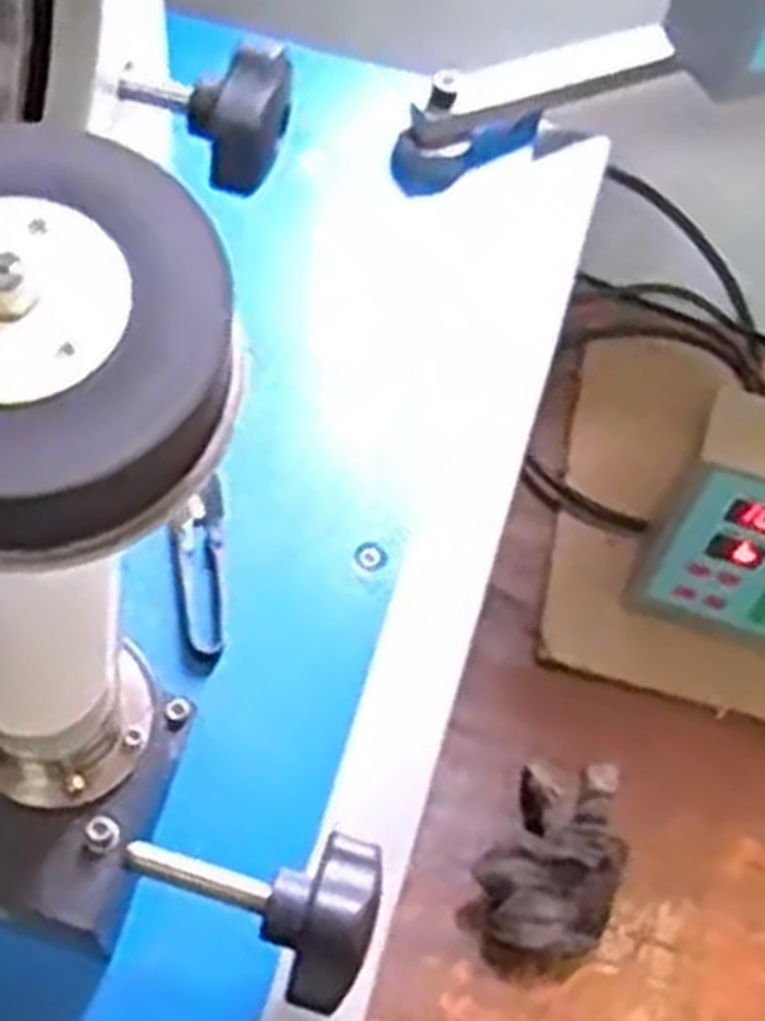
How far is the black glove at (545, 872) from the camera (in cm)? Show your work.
Endpoints: (596, 765), (531, 979)
True span ≈ 12.3 cm
Span in pixels = √((596 − 531)² + (979 − 765)²) = 224 px
Focal length ≈ 1400 px
Depth = focal length × true span / span in pixels = 1400 × 12.3 / 224 = 76.9 cm
